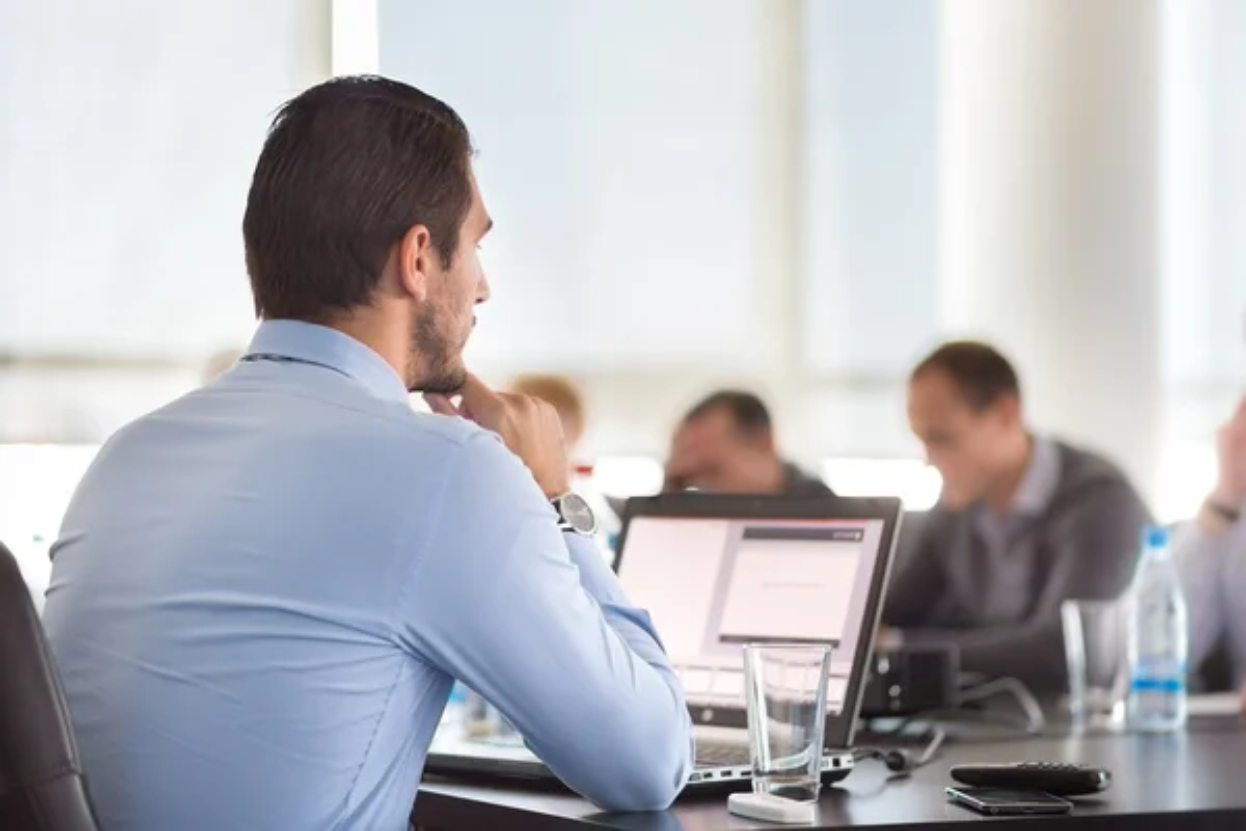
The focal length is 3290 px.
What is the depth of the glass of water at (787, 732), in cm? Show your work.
Edges: (791, 643), (791, 799)
Real size across the view ≈ 13.6 cm
Size in the image = 799 - 643 = 156 px
Distance from the camera = focal length × real size / size in the image = 3290 × 13.6 / 156 = 286.8 cm
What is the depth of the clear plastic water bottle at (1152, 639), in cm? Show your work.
Edges: (1155, 524), (1155, 730)
Real size across the view ≈ 27.2 cm
Size in the image = 730 - 524 = 206 px
Distance from the camera = focal length × real size / size in the image = 3290 × 27.2 / 206 = 434.4 cm
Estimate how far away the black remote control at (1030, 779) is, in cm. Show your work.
Edges: (950, 768), (1109, 784)
Real size across the view ≈ 14.1 cm
Size in the image = √((1109 - 950)² + (784 - 768)²) = 160 px
Distance from the camera = focal length × real size / size in the image = 3290 × 14.1 / 160 = 289.9 cm
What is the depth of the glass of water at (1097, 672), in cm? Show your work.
Edges: (1093, 601), (1097, 725)
Real size across the view ≈ 16.9 cm
Size in the image = √((1097 - 1093)² + (725 - 601)²) = 124 px
Distance from the camera = focal length × real size / size in the image = 3290 × 16.9 / 124 = 448.4 cm
